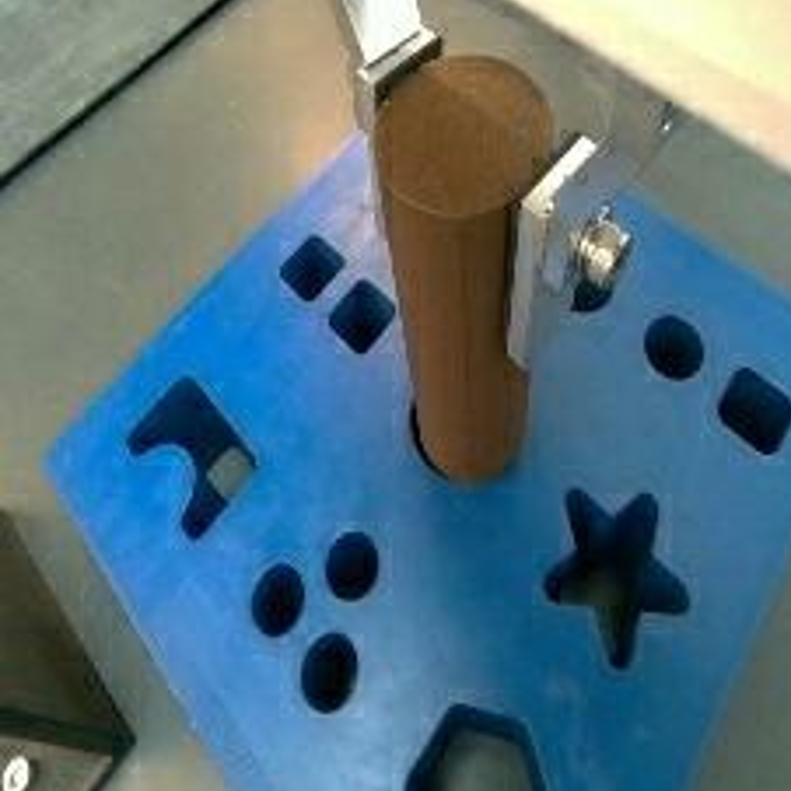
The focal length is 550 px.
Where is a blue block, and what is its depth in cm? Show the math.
Pixel: (323, 621)
Edges: (128, 372), (746, 645)
Apparent span = sqrt((746 - 128)^2 + (645 - 372)^2) = 676 px
Physical span: about 24.0 cm
Distance = focal length * physical span / apparent span = 550 * 24.0 / 676 = 19.5 cm
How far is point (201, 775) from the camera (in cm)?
21.1
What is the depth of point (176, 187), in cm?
34.6
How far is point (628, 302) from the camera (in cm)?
22.0
